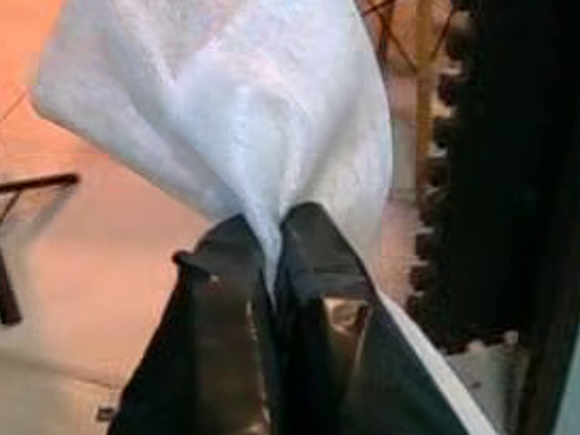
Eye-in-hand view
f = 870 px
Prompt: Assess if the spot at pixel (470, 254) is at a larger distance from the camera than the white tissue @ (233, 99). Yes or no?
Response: yes

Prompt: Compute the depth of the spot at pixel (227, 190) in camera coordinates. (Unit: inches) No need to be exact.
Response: 4

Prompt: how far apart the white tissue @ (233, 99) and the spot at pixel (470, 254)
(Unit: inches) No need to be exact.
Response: 38

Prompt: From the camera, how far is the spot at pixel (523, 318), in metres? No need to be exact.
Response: 1.13

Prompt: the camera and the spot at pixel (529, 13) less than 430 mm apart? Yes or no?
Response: no

